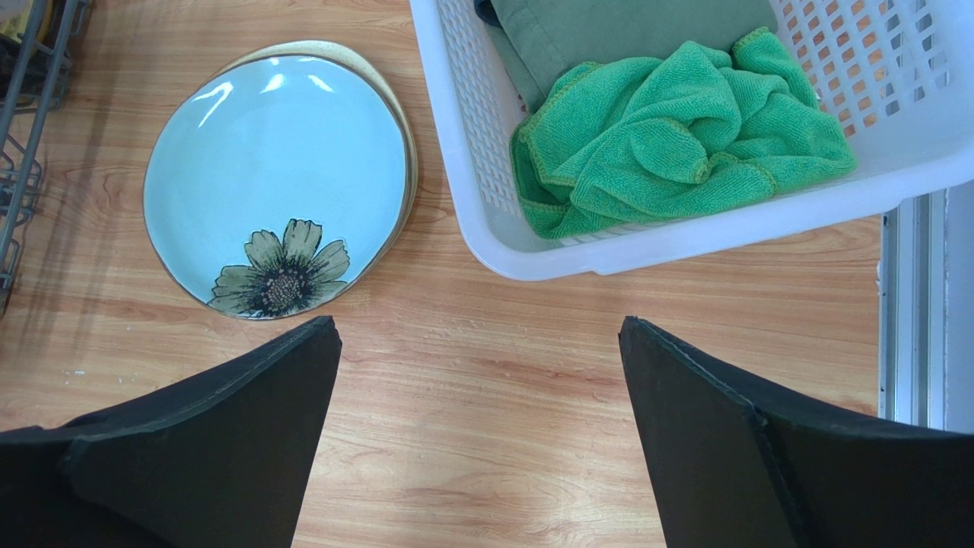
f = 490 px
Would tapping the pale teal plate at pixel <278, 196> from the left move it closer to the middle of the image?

Yes.

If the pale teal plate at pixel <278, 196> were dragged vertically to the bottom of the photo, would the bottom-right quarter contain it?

No.

